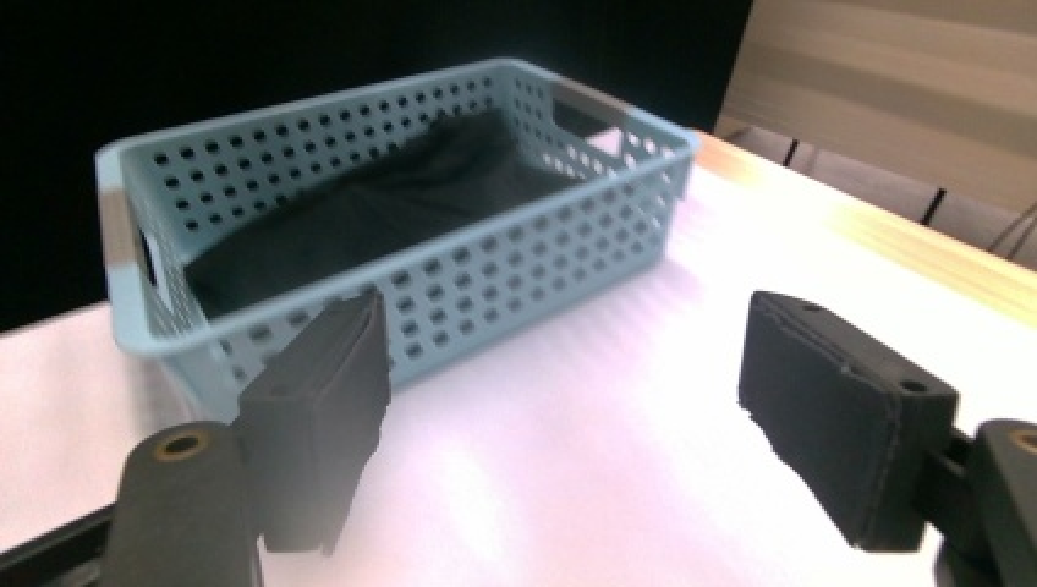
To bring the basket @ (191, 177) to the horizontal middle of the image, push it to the right.
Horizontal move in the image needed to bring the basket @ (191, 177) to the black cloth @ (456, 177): right.
